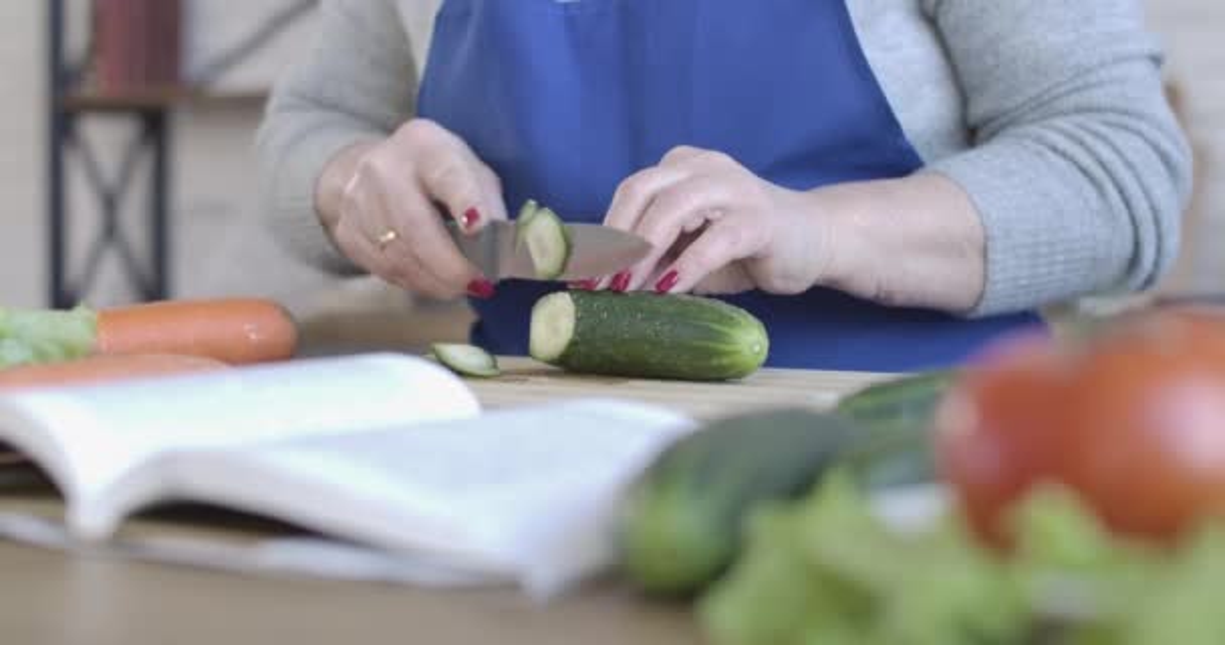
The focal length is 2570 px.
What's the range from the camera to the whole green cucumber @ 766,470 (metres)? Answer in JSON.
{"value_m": 0.921}
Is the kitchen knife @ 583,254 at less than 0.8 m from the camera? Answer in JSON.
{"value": false}
